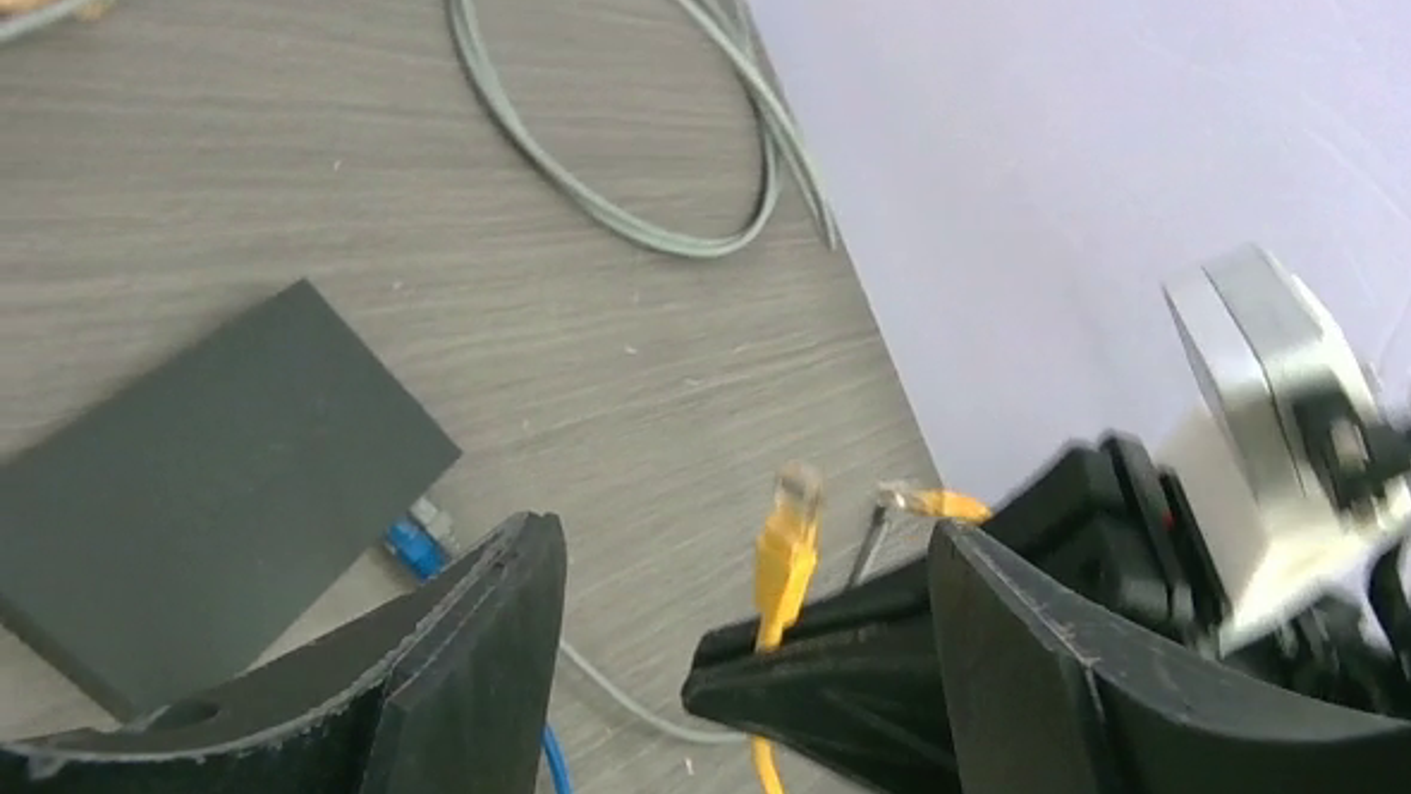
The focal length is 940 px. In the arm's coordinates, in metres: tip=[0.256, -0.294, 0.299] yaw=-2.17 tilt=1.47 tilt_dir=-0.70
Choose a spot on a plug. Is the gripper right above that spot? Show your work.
Plug: pixel (788, 544)
Spot straight below the gripper: (163, 784)
Gap right in the picture ≈ 0.055 m
Gap up in the picture ≈ 0.031 m
Picture right, in the arm's axes = (cos(yaw), sin(yaw)) = (cos(-2.17), sin(-2.17)) = (-0.564, -0.826)
Picture up, in the arm's axes = (-sin(yaw), cos(yaw)) = (0.826, -0.564)
Move = gap right × picture right + gap up × picture up = 0.055 × (-0.564, -0.826) + 0.031 × (0.826, -0.564) = (-0.005, -0.063) m
New position = tip + move = (0.256, -0.294) + (-0.005, -0.063) = (0.251, -0.357) m
Length of the move = √((-0.005)² + (-0.063)²) = 0.063 m
Lined up (within 0.02 m)? 0.063 ≥ 0.02, so no
